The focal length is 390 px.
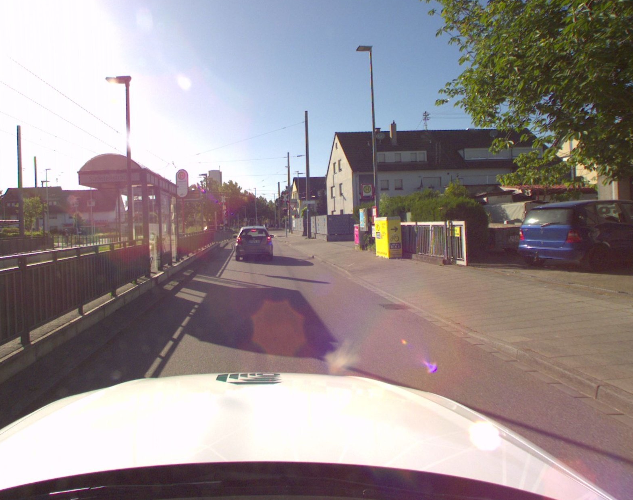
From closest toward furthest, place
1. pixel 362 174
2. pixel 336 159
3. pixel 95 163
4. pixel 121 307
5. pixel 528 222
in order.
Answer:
pixel 121 307 → pixel 95 163 → pixel 528 222 → pixel 362 174 → pixel 336 159

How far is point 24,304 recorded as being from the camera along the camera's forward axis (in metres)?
3.81

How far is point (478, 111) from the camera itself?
7.63 metres

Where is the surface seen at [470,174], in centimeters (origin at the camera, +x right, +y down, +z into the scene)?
(1567, -798, 4469)

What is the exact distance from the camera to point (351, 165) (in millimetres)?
41707

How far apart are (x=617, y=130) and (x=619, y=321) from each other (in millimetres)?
3138

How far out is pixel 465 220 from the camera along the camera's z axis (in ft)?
38.1

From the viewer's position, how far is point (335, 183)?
1873 inches

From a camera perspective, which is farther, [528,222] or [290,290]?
[528,222]

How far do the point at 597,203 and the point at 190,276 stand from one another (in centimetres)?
1027

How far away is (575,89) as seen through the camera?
5579 mm

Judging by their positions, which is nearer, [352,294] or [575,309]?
[575,309]

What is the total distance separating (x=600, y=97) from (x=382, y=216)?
38.8 feet

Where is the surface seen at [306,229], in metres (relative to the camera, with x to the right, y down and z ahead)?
(-1.35, -2.13, 41.27)

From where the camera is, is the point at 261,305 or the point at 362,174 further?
the point at 362,174

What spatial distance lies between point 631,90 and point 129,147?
28.3 feet

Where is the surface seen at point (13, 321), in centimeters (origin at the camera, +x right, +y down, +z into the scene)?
(-317, 75, 363)

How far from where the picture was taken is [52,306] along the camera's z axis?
4.47m

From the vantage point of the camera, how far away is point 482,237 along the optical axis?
41.7ft

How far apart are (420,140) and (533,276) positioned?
39.8m

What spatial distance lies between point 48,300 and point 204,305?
320 centimetres

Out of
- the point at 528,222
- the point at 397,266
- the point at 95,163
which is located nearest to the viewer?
the point at 95,163

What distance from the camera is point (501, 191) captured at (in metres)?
20.2
